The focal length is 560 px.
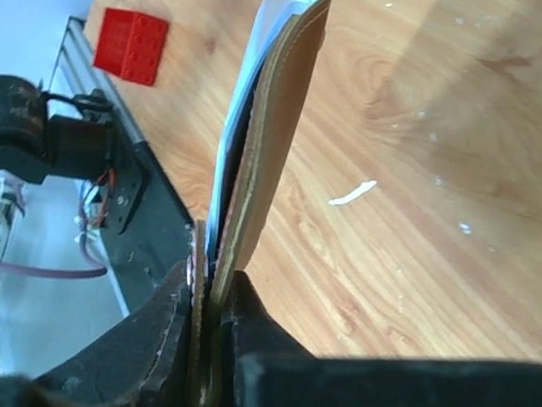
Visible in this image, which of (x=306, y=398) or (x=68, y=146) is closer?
(x=306, y=398)

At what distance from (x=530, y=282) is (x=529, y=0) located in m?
0.12

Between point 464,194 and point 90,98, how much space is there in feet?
1.58

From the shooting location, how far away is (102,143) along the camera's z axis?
1.802 feet

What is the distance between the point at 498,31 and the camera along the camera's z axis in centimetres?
24.8

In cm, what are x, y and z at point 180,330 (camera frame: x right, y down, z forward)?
(-1.7, 2.3, 10.0)

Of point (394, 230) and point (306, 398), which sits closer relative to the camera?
point (306, 398)

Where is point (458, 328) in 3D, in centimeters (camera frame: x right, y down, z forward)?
(8.0, 5.4, 24.5)

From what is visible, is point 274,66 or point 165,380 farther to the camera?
point 274,66

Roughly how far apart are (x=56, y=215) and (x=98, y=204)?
17.2cm

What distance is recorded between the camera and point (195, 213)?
43.5cm

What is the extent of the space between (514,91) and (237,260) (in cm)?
17.2

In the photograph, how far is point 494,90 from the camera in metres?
0.25

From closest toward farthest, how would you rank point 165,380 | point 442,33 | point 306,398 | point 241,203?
point 306,398
point 165,380
point 241,203
point 442,33

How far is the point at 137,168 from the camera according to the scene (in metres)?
0.52

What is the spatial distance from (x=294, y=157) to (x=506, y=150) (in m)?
0.14

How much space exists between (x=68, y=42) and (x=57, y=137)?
314 millimetres

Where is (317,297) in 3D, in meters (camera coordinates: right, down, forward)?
(0.026, 0.053, 0.317)

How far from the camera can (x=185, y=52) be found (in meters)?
0.48

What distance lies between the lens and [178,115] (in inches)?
18.88

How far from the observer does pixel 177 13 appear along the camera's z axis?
1.664 ft

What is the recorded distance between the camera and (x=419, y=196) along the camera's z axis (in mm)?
270

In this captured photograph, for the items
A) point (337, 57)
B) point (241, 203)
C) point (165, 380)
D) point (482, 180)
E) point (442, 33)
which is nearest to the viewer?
point (165, 380)
